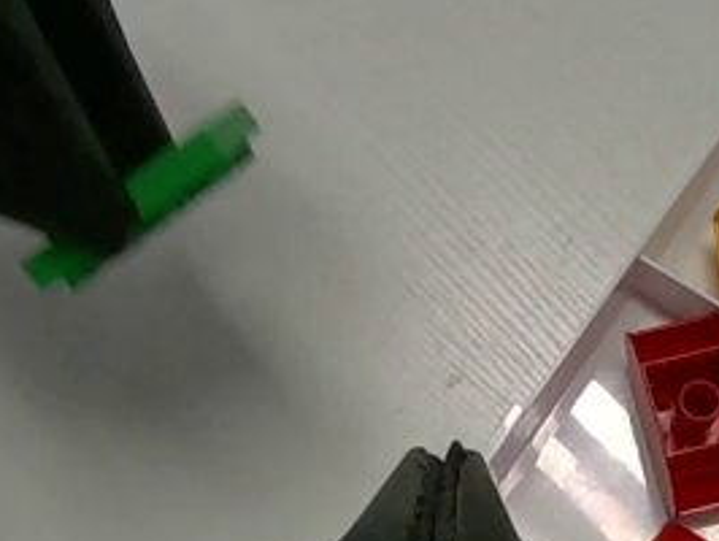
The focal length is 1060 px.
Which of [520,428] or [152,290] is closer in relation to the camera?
[520,428]

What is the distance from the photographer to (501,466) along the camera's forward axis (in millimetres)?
357

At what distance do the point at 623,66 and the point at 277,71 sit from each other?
0.141m

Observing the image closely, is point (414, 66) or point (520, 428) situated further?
point (414, 66)

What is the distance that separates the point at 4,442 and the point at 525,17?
0.264 meters

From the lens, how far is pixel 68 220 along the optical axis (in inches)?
10.06

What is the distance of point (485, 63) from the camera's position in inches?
16.98

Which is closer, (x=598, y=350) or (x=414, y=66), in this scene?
(x=598, y=350)

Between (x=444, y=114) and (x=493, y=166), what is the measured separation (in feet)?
0.100

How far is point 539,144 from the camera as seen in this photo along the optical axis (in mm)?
413

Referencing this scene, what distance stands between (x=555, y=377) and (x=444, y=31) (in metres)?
0.162

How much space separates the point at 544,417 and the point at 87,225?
18.1 cm

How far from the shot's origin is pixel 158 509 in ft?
1.293

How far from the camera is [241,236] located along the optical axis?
1.401 feet

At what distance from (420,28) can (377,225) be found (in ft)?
0.290

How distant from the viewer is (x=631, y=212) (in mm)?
396

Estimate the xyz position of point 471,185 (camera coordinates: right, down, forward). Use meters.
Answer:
(0.044, -0.033, 0.413)

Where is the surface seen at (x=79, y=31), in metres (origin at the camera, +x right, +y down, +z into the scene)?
(-0.068, -0.059, 0.278)

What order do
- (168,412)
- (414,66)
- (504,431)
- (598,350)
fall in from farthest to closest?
(414,66) > (168,412) > (598,350) > (504,431)

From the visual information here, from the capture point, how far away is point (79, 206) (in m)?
0.254

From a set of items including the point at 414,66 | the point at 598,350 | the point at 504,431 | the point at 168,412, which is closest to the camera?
the point at 504,431

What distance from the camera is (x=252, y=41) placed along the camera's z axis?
0.459 meters

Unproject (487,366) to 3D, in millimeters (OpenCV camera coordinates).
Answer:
(47, 35, 386)
